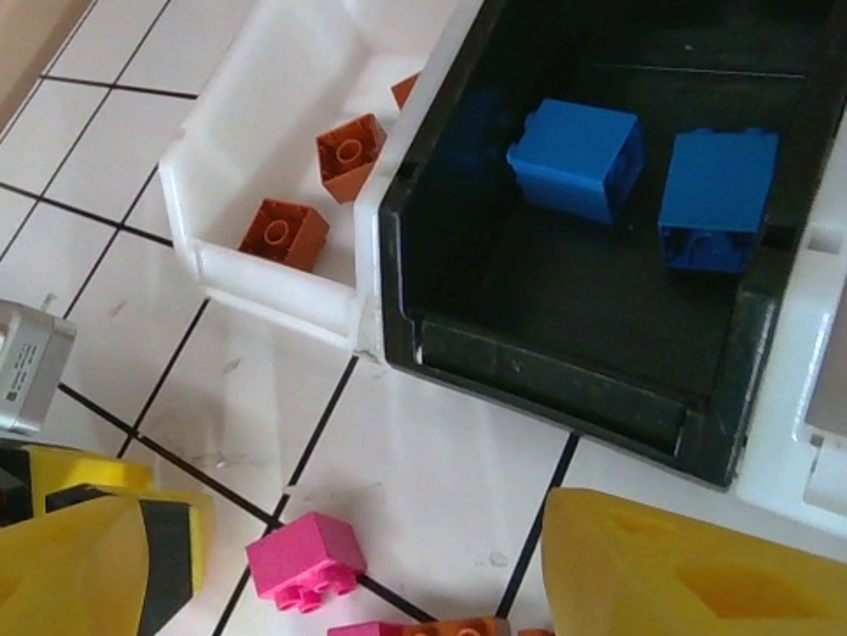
If a pan meant to centre the small blue plastic brick @ [576, 162] went the right way but far too far, which edge of the view would the small blue plastic brick @ [576, 162] drift toward, right or left? left
For someone standing across from the camera and looking straight back at it, is the small blue plastic brick @ [576, 162] to the right or left of the pink brick @ [312, 558]? left
If y increases upward from the bottom of the image, is the y of the pink brick @ [312, 558] minus the y of the small blue plastic brick @ [576, 162] negative or positive? negative
